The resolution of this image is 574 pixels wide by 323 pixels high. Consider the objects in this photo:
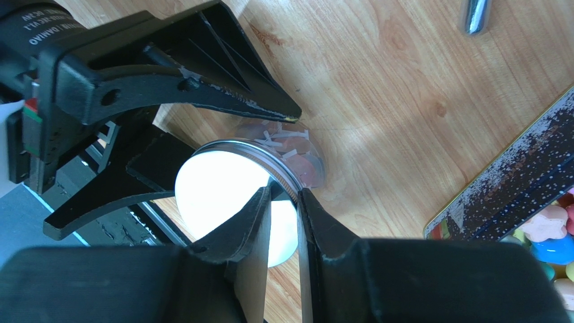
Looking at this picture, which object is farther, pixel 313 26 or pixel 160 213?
pixel 160 213

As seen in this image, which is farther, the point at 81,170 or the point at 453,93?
the point at 81,170

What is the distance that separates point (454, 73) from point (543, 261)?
0.126 meters

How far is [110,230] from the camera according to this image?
34.2 cm

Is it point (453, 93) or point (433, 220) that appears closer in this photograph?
point (453, 93)

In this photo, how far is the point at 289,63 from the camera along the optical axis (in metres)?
0.184

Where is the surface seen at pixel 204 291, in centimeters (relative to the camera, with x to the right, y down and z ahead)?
(-1.2, 2.0, 4.5)

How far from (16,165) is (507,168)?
0.241 meters

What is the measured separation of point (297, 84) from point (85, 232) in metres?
0.341

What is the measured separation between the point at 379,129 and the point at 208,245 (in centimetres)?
14.1

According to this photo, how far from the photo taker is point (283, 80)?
0.191m

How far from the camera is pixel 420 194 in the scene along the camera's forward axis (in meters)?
0.194

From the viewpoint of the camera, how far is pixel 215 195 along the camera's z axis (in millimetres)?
165

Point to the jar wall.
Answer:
[296,151]

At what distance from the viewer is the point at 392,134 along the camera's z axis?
0.182 meters

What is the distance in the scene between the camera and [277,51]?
0.600 feet

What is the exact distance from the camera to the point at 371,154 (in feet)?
0.634

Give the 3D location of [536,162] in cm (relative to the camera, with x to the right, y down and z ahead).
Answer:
(11.8, 0.1, 13.4)
